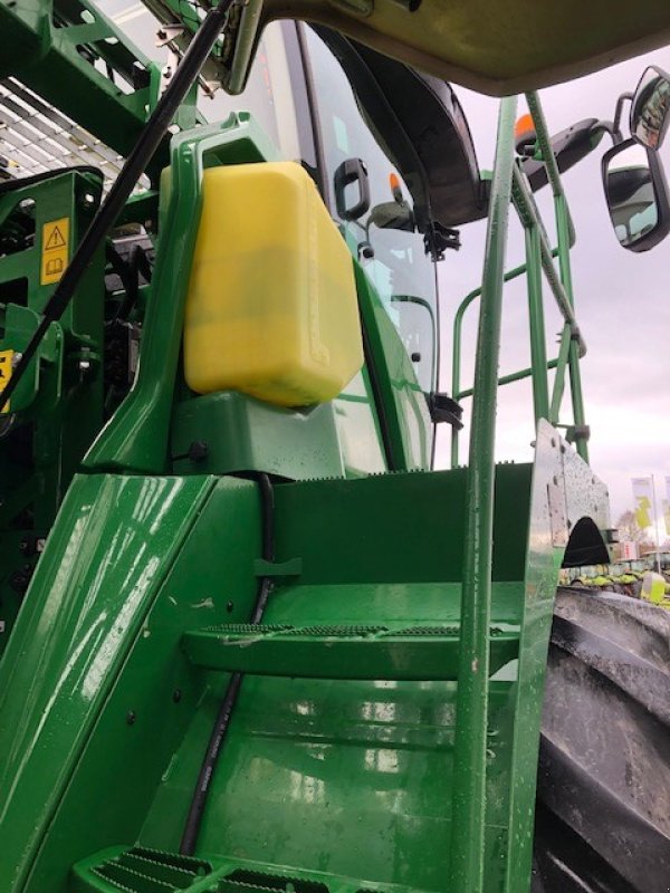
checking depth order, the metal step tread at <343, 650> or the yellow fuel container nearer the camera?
The metal step tread.
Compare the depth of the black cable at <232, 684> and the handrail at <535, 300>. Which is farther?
The handrail sits farther back.
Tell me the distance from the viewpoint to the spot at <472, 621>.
Roughly 1.5 metres.
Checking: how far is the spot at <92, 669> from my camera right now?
1.7 metres.
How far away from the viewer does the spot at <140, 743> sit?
Its depth is about 1.7 metres.
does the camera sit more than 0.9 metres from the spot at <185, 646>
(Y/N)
Y
